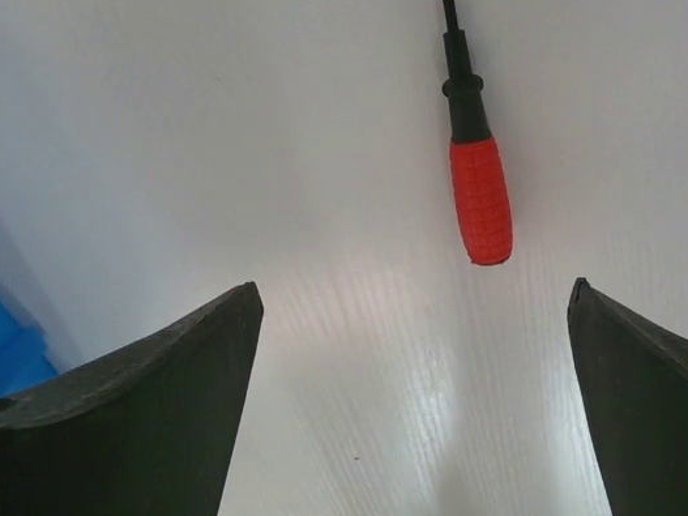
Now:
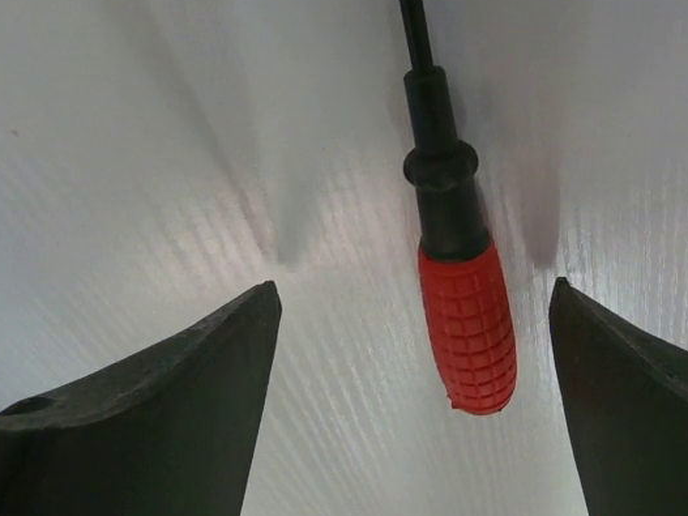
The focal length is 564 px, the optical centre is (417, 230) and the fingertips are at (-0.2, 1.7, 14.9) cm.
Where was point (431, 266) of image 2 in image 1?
[457, 148]
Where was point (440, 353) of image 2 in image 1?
[461, 208]
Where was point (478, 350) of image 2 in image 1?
[487, 206]
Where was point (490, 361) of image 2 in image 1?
[494, 215]
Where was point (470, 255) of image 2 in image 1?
[481, 138]
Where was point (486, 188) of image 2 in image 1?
[489, 107]
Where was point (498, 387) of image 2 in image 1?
[500, 238]
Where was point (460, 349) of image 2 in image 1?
[475, 204]
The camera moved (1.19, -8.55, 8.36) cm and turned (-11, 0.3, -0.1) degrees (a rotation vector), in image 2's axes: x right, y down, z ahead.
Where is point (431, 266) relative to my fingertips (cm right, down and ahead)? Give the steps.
Same point in image 1: (457, 148)
Lens distortion: small
Without the rotation = (457, 148) rotated by (11, -0.3, 0.1) degrees = (456, 33)
Parallax in y = 33 − 266 = -233 px
Pixels from centre = 33 − 230 = -197 px
Depth = (focal length × move down − pixels from centre × move ahead) / parallax = (564 × (-8.55) − (-197) × 8.36) / (-233) = (-4822.2 − (-1646.92)) / (-233) = -3175.28 / (-233) = 13.6 cm
Right of the camera = (x − centre x) × depth / focal length = (431 − 417) × 13.6 / 564 = 0.3 cm
Down from the camera = (y − centre y) × depth / focal length = (266 − 230) × 13.6 / 564 = 0.9 cm
Offset = (right, down, depth) − fingertips = (0.3, 0.9, 13.6) − (-0.2, 1.7, 14.9) = (0.5, -0.8, -1.3) cm
Between the fingers? maybe
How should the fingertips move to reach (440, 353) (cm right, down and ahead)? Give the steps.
Same point in image 1: (461, 208)
Lens distortion: small
Without the rotation = (461, 208) rotated by (11, -0.3, 0.1) degrees = (459, 97)
Parallax in y = 97 − 353 = -256 px
Pixels from centre = 97 − 230 = -133 px
Depth = (focal length × move down − pixels from centre × move ahead) / parallax = (564 × (-8.55) − (-133) × 8.36) / (-256) = (-4822.2 − (-1111.88)) / (-256) = -3710.32 / (-256) = 14.5 cm
Right of the camera = (x − centre x) × depth / focal length = (440 − 417) × 14.5 / 564 = 0.6 cm
Down from the camera = (y − centre y) × depth / focal length = (353 − 230) × 14.5 / 564 = 3.2 cm
Offset = (right, down, depth) − fingertips = (0.6, 3.2, 14.5) − (-0.2, 1.7, 14.9) = (0.8, 1.5, -0.4) cm
Between the fingers? yes
